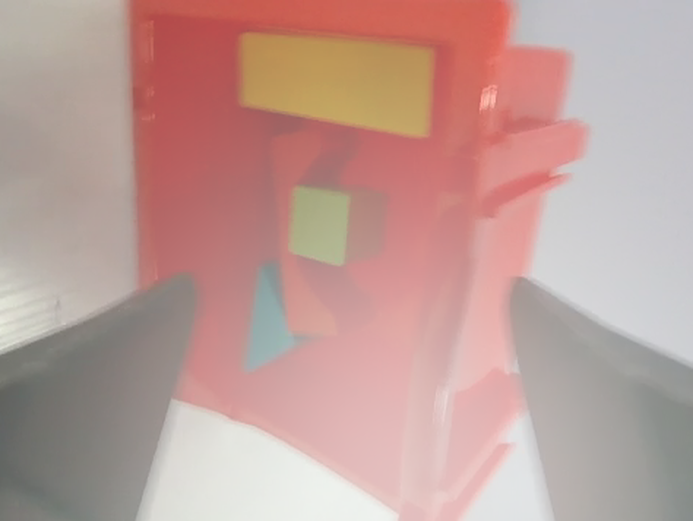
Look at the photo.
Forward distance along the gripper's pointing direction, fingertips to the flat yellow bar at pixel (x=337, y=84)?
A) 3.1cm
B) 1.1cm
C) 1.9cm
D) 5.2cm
A
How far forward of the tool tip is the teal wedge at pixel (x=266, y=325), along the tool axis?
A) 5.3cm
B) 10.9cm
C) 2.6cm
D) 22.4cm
C
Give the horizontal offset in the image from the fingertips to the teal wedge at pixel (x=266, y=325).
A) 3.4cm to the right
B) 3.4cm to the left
B
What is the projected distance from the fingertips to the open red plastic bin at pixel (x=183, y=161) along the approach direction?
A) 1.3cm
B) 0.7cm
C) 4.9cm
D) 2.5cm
C
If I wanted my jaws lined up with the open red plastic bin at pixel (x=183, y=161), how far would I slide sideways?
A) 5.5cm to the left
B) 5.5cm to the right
A
